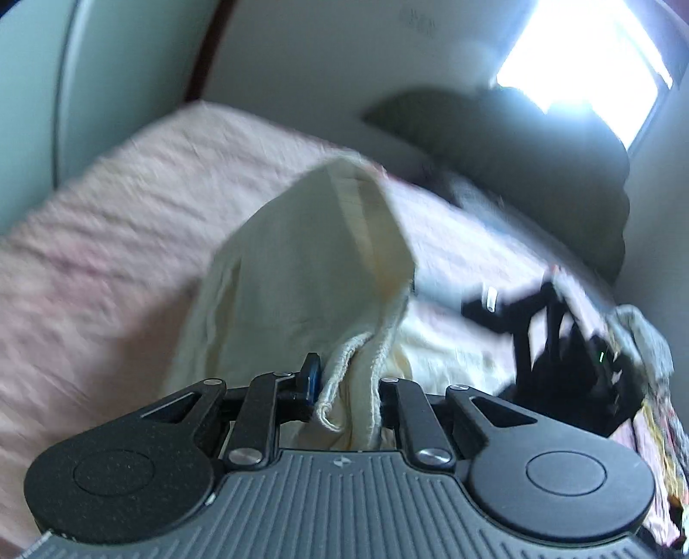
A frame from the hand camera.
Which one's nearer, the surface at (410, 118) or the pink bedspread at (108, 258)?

The pink bedspread at (108, 258)

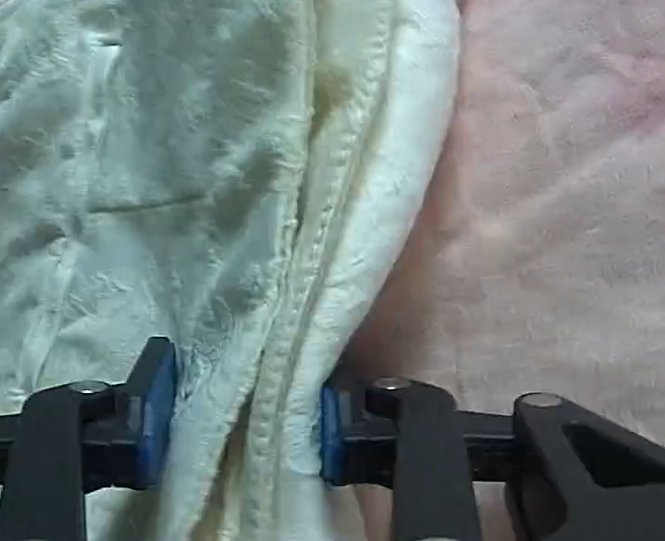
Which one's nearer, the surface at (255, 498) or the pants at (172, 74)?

The surface at (255, 498)

